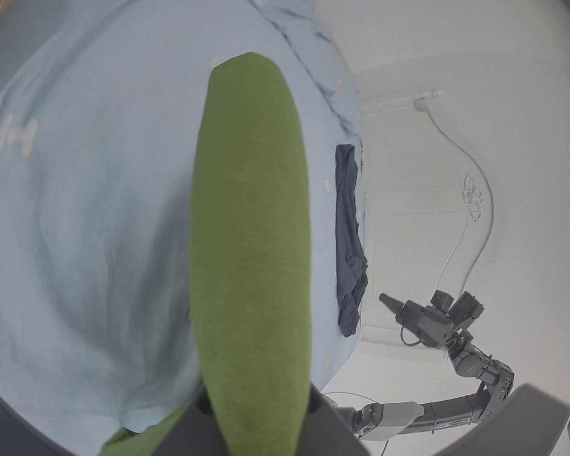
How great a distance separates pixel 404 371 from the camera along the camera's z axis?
0.64 metres

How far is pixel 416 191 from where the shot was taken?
87.3cm

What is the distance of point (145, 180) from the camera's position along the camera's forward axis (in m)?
0.13

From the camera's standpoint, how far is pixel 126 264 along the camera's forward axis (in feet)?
0.37

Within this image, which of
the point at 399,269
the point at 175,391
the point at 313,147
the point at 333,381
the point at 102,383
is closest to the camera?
the point at 102,383

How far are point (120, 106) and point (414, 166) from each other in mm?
1155

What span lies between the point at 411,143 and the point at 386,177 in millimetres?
253

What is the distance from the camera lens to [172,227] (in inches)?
5.89

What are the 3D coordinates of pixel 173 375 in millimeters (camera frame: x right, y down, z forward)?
(-99, 137, 130)

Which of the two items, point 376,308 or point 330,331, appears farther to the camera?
point 376,308

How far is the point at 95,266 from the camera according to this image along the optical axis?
3.67 inches

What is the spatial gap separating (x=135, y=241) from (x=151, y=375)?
0.387 feet

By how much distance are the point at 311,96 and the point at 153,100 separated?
47.4cm

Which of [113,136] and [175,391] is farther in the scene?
[175,391]

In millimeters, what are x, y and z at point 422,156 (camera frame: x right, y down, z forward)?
(729, -379, 892)

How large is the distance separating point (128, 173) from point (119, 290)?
0.09 metres

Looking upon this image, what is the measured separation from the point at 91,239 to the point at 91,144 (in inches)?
2.76

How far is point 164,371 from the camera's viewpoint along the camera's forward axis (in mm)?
124

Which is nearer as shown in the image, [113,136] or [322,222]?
[113,136]

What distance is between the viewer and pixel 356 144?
3.123 ft

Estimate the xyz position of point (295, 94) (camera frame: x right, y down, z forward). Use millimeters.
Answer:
(32, -301, 393)

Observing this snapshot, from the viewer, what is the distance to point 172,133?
0.495ft

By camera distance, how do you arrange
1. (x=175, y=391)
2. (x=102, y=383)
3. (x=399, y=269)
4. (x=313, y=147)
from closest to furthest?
(x=102, y=383)
(x=175, y=391)
(x=313, y=147)
(x=399, y=269)
